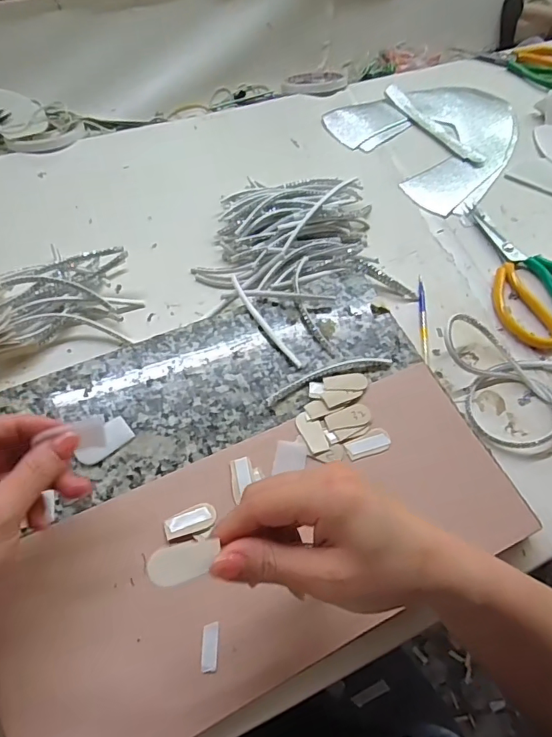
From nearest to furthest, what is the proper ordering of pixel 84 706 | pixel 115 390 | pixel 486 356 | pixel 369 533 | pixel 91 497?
pixel 369 533 → pixel 84 706 → pixel 91 497 → pixel 115 390 → pixel 486 356

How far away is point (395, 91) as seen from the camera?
0.66 meters

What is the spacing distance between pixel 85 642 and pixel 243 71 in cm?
69.3

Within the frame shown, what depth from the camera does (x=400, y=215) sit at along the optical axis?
21.78 inches

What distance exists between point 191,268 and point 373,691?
42.4cm

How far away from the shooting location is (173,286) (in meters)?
0.49

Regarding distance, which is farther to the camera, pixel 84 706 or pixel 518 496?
pixel 518 496

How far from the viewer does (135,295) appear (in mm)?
480

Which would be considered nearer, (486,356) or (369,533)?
(369,533)

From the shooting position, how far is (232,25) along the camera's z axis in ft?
2.10

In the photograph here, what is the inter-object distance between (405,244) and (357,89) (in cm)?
28.2

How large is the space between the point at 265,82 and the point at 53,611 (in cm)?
69.1

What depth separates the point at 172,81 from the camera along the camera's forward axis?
64.2 centimetres

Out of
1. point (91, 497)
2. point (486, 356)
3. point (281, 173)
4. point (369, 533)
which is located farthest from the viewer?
point (281, 173)

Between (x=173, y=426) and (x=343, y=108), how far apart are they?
0.49m

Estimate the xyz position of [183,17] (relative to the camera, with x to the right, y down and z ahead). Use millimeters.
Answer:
(-116, -442, 616)

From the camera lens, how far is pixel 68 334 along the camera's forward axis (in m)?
0.45

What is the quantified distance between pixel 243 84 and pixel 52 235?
36.6cm

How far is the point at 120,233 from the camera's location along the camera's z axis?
1.698 ft

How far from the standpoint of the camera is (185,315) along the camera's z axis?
47.2 centimetres

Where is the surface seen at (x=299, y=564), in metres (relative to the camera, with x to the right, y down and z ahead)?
(0.012, 0.097, 0.242)

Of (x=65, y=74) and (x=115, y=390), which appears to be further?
(x=65, y=74)

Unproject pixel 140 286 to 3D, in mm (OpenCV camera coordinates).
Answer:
(-135, -81, 487)
